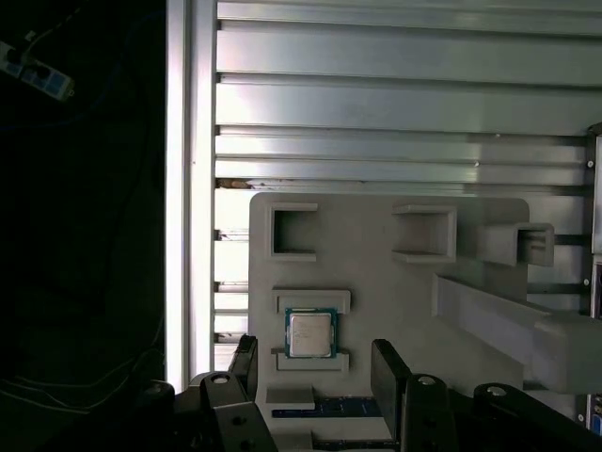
* **the small square cpu aperture needed:** 37 millimeters
* **the small square cpu distance from viewpoint:** 271 millimeters
